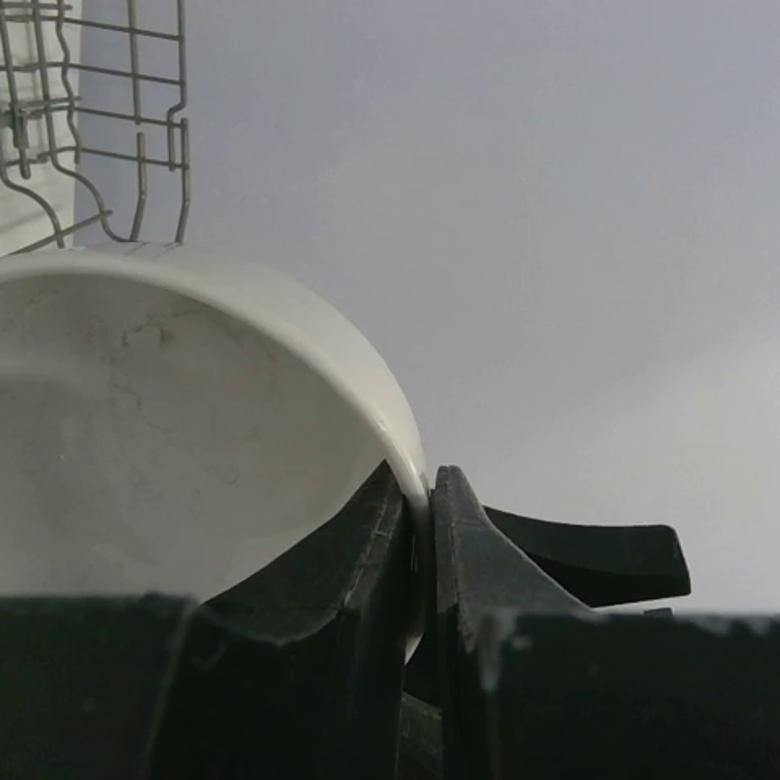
(1) Say whether the arm needs to shift left or right to align with the small white bowl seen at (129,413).
Solution: I'm going with left.
(2) please estimate depth for the small white bowl
Solution: Depth: 0.164 metres.
